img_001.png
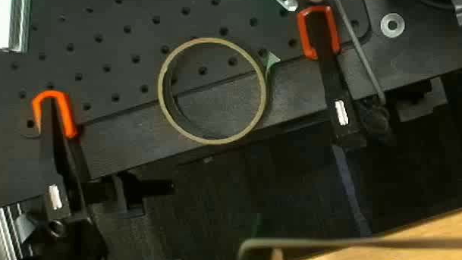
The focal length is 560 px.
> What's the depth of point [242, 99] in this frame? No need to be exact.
about 51 cm
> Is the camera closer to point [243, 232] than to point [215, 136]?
no
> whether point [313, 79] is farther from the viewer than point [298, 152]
no
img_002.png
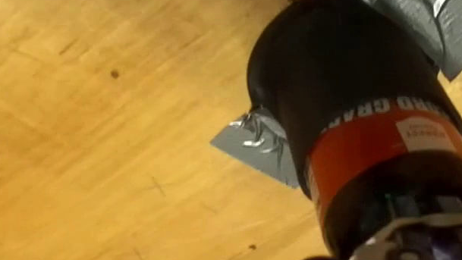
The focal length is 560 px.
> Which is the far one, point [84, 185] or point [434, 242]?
point [84, 185]
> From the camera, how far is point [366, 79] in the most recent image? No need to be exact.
about 23 cm
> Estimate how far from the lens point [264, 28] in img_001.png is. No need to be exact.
about 51 cm
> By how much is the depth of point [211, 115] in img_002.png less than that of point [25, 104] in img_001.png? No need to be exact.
26 cm
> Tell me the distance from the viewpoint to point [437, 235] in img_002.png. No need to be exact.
about 15 cm
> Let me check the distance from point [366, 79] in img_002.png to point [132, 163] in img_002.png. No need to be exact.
about 15 cm
